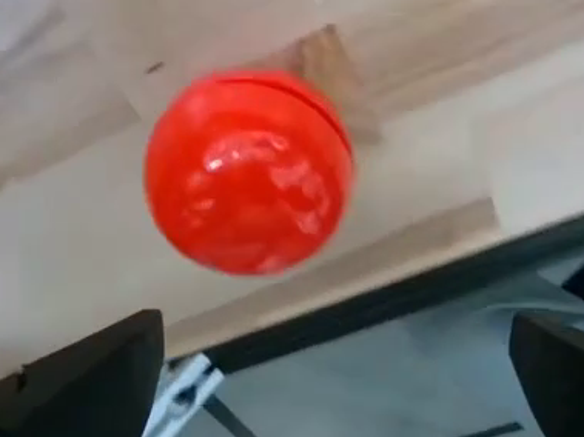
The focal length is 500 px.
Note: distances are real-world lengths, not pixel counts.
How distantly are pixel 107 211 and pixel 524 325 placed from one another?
0.494 ft

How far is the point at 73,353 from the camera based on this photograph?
81 mm

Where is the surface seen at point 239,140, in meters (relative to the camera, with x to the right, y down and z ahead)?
(-0.013, -0.019, 0.122)

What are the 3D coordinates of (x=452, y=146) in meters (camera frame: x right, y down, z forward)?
(0.058, -0.026, 0.181)

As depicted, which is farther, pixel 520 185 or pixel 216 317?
pixel 216 317

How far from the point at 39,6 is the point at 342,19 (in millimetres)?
87

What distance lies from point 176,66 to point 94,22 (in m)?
0.026

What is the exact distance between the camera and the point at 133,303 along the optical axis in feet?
0.734

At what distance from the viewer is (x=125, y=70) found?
0.156 meters

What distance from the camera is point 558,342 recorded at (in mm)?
89

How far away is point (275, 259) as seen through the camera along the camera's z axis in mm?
133

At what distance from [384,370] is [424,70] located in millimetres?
170

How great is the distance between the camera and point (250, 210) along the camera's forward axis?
4.90 inches

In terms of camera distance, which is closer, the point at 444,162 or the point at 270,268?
the point at 270,268

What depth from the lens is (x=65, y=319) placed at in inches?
8.95

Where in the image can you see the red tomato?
(245, 171)

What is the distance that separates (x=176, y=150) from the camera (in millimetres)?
125
